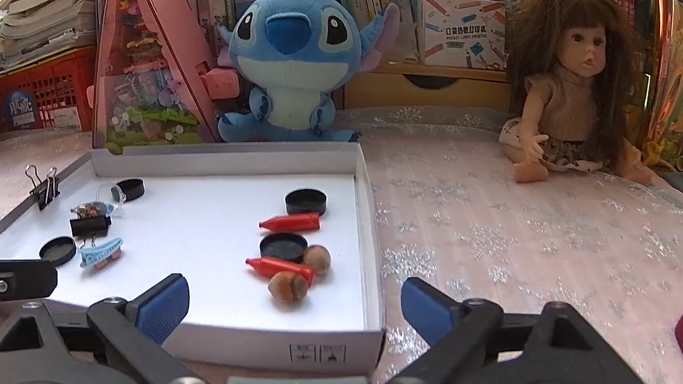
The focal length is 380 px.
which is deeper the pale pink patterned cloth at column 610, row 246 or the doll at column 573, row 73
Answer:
doll
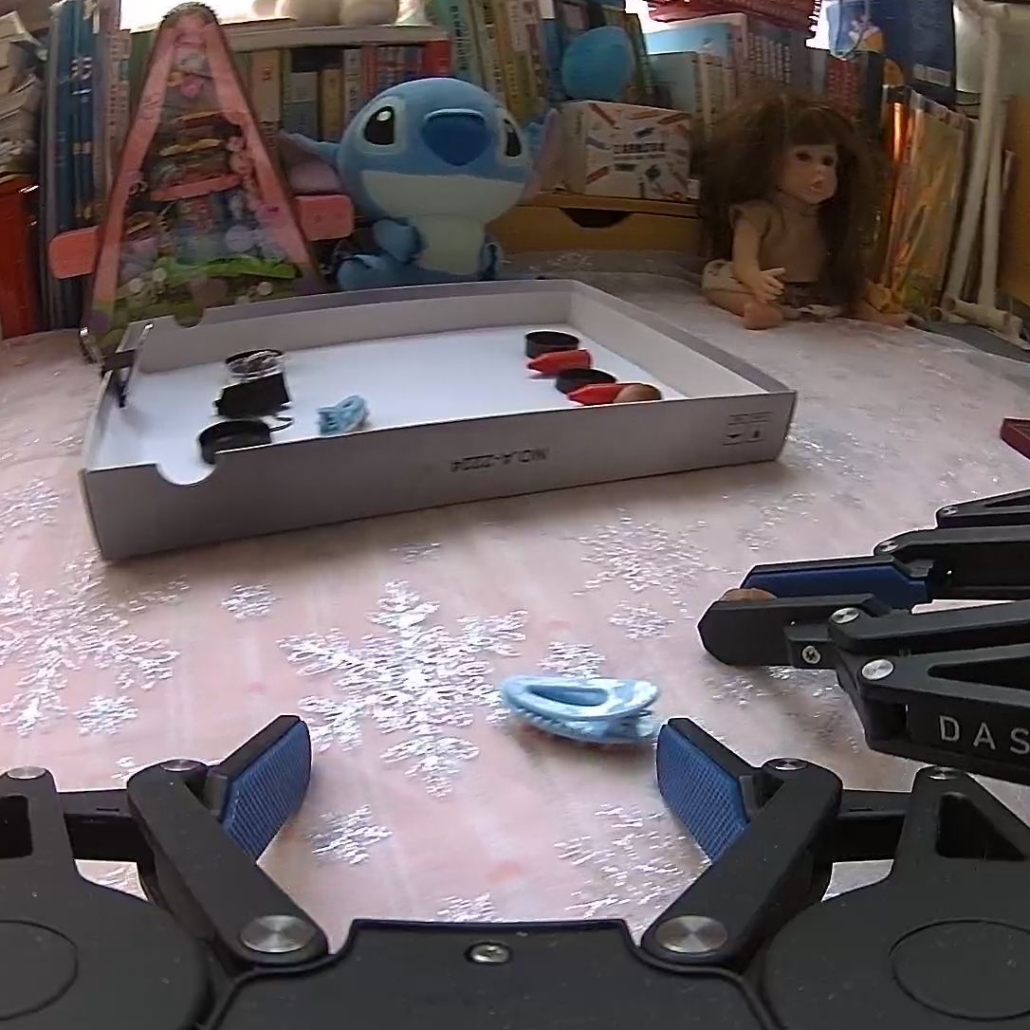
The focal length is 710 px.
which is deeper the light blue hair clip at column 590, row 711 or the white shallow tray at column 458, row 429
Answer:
white shallow tray
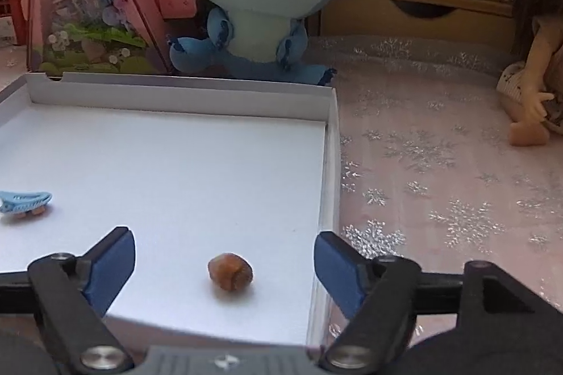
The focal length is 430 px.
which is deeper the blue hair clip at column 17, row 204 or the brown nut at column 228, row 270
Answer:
blue hair clip
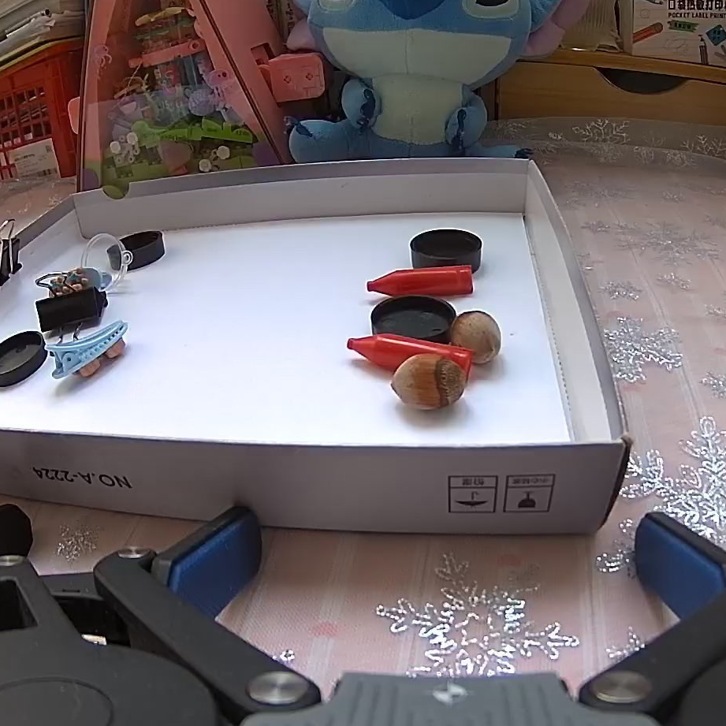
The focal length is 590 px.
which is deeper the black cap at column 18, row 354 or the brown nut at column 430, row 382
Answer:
black cap
